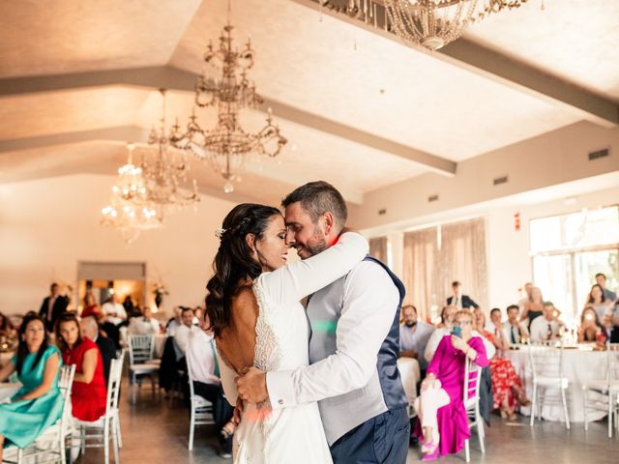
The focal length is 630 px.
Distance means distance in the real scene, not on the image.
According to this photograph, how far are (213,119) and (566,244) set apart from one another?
6.82 meters

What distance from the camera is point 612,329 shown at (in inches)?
308

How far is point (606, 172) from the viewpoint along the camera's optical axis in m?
8.65

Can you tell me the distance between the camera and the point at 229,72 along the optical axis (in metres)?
6.46

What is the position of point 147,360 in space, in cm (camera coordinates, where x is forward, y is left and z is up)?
(1066, 273, -216)

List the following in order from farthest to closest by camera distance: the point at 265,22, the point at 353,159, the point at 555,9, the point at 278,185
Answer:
the point at 278,185, the point at 353,159, the point at 265,22, the point at 555,9

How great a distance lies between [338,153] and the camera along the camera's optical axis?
481 inches

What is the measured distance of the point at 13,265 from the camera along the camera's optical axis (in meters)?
16.3

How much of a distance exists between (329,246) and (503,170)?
919 cm

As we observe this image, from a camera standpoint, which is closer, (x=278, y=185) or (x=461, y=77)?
(x=461, y=77)

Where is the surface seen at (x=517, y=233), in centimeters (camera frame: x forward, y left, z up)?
(1206, -398, -3)

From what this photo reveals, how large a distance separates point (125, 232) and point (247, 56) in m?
11.9

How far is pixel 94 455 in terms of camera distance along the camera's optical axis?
575 centimetres

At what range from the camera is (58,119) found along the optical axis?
1093 centimetres

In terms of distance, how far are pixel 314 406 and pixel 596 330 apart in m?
8.07

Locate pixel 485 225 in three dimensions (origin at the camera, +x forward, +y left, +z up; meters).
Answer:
(12.62, -3.50, 0.13)

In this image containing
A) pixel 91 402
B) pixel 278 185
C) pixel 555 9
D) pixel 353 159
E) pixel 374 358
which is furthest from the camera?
pixel 278 185

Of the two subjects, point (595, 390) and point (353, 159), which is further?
point (353, 159)

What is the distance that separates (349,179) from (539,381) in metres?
7.75

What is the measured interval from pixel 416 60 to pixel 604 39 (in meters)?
2.15

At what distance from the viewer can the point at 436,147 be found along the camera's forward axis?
434 inches

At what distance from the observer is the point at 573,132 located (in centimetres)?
913
